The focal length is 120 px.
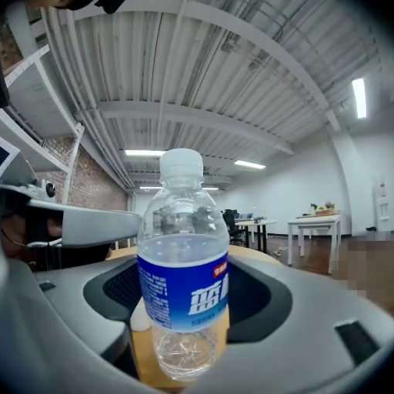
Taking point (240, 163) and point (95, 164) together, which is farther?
point (240, 163)

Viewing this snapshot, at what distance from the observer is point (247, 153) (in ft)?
11.66

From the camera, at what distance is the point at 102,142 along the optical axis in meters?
1.70

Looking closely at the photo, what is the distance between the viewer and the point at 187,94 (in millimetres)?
1530

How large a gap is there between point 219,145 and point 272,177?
2.19m

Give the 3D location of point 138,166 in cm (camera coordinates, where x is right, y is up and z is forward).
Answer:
(-203.4, 108.0, 371.2)

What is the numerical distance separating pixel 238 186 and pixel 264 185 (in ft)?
4.45

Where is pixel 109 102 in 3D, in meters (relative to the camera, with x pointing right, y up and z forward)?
(-1.392, 1.566, 1.268)

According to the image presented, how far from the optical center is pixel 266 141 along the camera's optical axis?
2487 millimetres

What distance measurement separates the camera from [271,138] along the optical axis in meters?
2.49

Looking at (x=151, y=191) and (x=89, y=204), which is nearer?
(x=89, y=204)

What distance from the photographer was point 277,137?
2617 mm

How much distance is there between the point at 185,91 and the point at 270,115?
1.80m

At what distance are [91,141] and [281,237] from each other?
5689mm

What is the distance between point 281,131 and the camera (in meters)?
2.42

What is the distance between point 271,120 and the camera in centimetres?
210.8

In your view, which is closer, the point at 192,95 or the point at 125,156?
the point at 192,95
